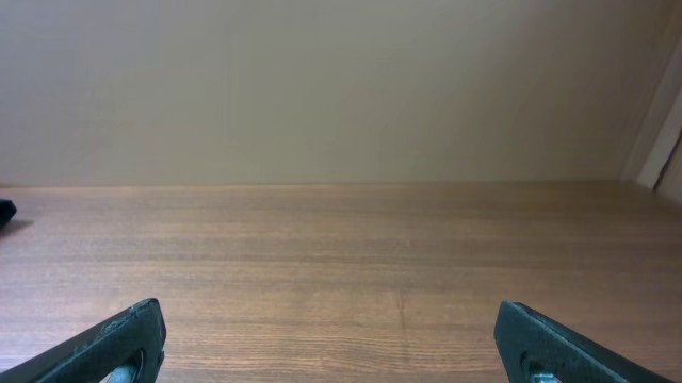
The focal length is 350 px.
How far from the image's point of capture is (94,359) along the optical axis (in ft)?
0.220

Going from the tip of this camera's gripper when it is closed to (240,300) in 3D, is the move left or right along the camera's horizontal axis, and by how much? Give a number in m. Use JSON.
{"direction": "left", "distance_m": 0.102}

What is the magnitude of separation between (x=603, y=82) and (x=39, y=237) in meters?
0.859

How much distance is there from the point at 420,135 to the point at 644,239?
1.084 feet

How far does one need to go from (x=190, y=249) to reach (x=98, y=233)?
0.152m

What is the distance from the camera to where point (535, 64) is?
0.515m

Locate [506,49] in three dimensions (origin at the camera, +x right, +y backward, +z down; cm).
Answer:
(24.9, -50.7, -20.9)

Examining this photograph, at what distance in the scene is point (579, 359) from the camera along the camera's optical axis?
6.5 centimetres

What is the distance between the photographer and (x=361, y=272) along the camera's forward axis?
1.309 ft

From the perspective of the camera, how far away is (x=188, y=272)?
0.404 metres

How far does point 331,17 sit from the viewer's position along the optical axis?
1.621 feet

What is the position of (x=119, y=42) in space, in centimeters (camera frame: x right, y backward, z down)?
(-33.0, -51.8, -22.5)

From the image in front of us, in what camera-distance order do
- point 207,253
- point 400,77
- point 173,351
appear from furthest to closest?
point 400,77, point 207,253, point 173,351

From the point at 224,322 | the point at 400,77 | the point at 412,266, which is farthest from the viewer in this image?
the point at 400,77

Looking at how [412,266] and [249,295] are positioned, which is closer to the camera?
[249,295]

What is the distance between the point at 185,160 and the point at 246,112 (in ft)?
0.487

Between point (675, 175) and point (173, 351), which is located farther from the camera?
point (675, 175)

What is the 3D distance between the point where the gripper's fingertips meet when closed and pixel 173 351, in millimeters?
279

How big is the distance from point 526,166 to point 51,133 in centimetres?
82.8

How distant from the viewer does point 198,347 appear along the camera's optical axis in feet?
1.016

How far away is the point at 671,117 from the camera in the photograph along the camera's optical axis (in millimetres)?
538

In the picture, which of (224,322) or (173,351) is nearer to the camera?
(173,351)

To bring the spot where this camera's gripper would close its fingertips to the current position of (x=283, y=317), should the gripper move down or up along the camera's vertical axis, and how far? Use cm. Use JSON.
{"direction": "down", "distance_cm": 9.0}

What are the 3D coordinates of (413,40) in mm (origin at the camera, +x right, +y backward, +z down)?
(112, -506, -220)

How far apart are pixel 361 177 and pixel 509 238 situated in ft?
0.858

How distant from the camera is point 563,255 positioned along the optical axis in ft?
1.370

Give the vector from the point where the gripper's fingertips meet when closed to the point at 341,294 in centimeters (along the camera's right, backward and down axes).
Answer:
(0.4, -27.4, 7.6)
